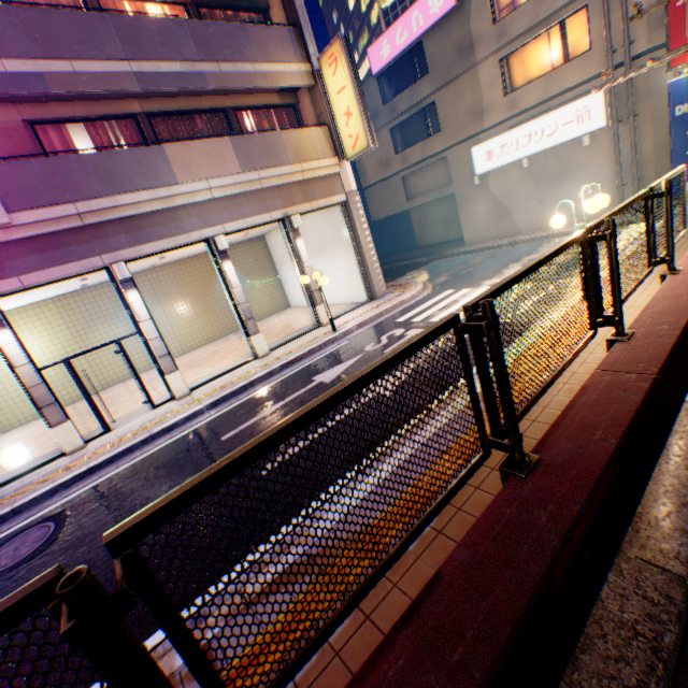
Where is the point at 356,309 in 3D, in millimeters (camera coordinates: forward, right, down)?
(14656, 527, -1489)

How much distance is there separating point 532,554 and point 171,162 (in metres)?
11.8

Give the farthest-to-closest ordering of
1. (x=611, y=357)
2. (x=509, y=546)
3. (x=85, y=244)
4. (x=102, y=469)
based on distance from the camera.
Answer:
(x=85, y=244)
(x=102, y=469)
(x=611, y=357)
(x=509, y=546)

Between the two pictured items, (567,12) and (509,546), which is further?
(567,12)

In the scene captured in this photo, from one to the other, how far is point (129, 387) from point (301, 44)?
14.6 m

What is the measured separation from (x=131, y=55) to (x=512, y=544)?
13.2 m

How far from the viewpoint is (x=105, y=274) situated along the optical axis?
12617 mm

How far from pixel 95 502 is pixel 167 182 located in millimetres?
8296

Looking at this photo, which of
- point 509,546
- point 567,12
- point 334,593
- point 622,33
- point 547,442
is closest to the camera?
point 509,546

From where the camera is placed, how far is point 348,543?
366cm

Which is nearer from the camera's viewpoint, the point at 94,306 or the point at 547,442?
the point at 547,442

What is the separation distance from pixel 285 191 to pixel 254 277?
7952 millimetres

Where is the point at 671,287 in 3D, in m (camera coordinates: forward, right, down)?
(4.57, 4.35, -0.75)

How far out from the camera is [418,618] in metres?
1.83

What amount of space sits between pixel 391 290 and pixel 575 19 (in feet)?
44.5

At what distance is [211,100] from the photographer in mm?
11672

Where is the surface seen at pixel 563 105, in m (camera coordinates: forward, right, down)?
(15.30, 9.78, -10.59)

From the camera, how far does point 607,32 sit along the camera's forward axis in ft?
43.7

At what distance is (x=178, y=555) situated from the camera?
4602mm

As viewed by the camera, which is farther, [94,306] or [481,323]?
[94,306]

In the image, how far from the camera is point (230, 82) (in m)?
10.7

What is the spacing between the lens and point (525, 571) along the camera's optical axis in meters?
1.88

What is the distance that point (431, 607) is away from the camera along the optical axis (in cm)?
186
